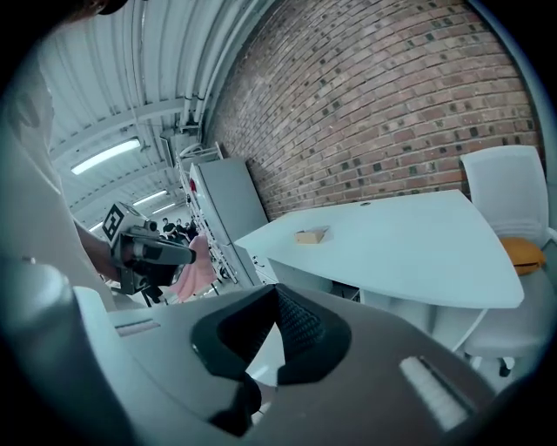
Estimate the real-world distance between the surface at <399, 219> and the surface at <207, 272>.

1.722 m.

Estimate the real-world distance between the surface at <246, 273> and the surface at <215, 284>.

1.094 m.

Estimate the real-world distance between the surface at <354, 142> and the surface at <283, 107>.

0.606 m.

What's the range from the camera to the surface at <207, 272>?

1.380 m.

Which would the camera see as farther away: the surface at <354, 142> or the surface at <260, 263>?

The surface at <260, 263>.

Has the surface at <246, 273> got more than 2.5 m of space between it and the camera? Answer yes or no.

No.

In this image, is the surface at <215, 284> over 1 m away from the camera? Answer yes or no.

Yes.

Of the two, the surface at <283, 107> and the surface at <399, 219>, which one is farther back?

The surface at <283, 107>.

